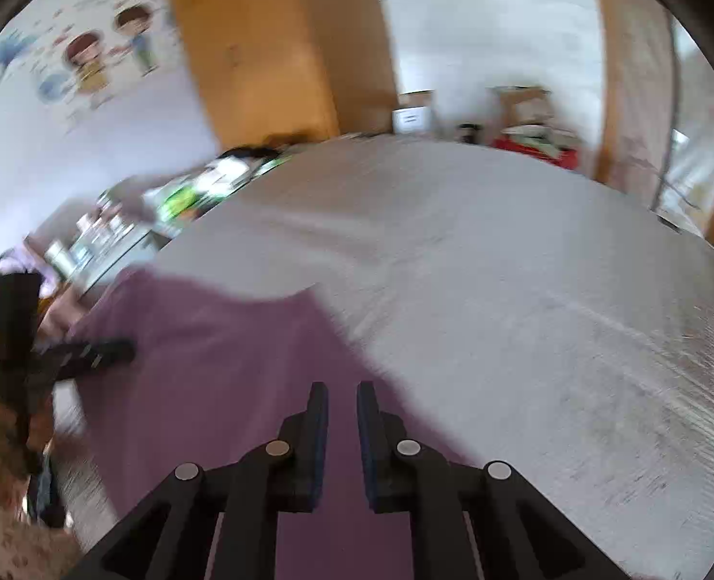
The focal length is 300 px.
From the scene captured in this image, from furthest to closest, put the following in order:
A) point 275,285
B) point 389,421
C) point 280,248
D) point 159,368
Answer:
1. point 280,248
2. point 275,285
3. point 159,368
4. point 389,421

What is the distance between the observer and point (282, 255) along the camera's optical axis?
29.3 cm

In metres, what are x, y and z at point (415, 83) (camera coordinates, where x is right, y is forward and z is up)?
(0.292, 1.160, 1.005)

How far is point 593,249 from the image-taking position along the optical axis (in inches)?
9.10

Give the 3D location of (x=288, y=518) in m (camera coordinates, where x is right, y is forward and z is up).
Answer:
(-0.035, 0.117, -0.118)

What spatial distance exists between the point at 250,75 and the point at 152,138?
2.042 feet

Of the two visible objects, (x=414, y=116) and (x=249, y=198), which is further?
(x=414, y=116)

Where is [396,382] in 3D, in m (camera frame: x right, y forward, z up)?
(0.025, 0.177, -0.057)

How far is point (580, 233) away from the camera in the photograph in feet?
0.824

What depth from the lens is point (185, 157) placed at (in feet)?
4.215

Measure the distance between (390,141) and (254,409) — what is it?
0.509 metres

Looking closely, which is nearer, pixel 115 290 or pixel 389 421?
pixel 389 421

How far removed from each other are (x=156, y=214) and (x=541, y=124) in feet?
4.723

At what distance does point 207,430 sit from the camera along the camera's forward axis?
0.529ft

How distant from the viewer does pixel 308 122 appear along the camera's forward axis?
3.240 ft

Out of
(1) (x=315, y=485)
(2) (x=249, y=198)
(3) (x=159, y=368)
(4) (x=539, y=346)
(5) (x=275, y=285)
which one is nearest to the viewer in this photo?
(1) (x=315, y=485)

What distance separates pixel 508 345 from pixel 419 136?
1300mm

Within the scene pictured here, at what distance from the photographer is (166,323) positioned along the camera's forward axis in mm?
237

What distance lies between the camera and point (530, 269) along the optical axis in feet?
0.738

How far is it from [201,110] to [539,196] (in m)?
1.651

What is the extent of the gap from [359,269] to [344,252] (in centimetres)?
3.0

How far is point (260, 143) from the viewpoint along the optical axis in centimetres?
120.1

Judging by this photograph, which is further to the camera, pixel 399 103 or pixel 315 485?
pixel 399 103
